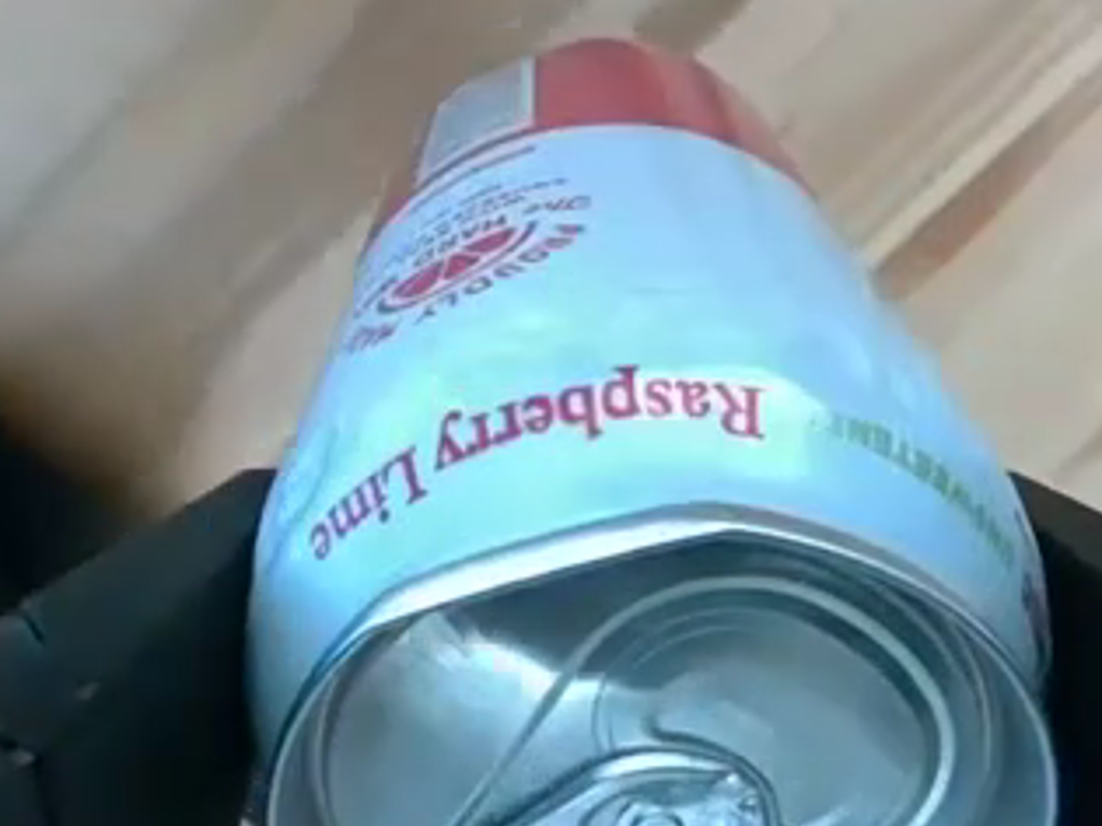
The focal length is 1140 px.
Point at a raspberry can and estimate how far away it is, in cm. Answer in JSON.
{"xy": [648, 631], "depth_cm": 7.8}
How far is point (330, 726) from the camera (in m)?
0.080
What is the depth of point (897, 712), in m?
0.080
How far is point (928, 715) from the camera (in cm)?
8.0
